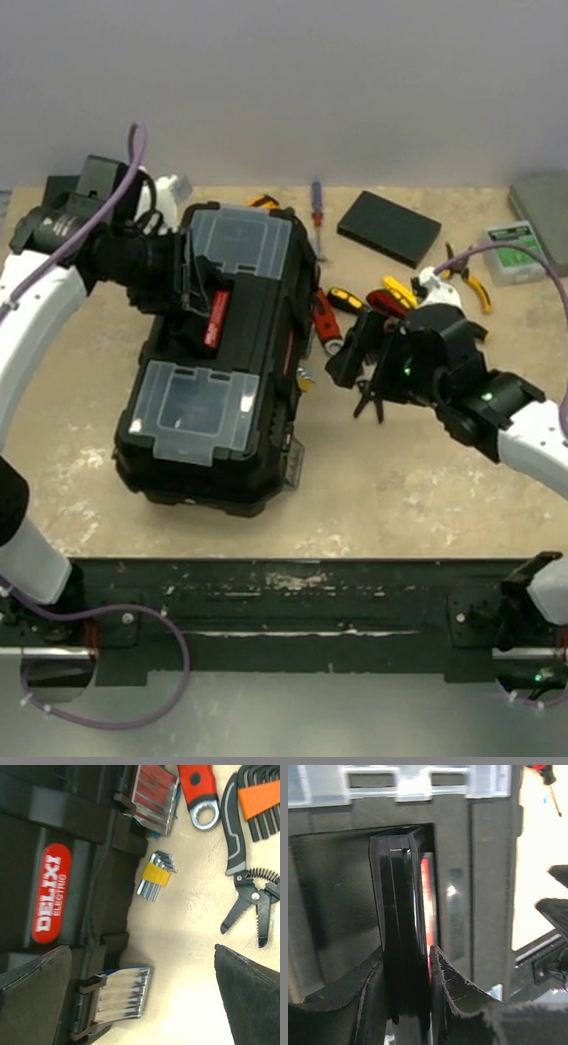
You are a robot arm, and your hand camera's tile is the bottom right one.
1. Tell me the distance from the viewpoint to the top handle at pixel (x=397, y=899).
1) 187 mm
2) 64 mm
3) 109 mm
3
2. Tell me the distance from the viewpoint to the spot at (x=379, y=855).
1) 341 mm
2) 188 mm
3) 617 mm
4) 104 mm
4
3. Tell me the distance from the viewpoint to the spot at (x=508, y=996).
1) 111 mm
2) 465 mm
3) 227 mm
3
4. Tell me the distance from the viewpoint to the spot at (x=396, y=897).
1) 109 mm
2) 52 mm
1
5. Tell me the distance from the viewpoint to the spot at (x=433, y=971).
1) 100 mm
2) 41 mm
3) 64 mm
1
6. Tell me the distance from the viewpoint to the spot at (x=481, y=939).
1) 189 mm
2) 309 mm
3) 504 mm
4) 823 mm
1
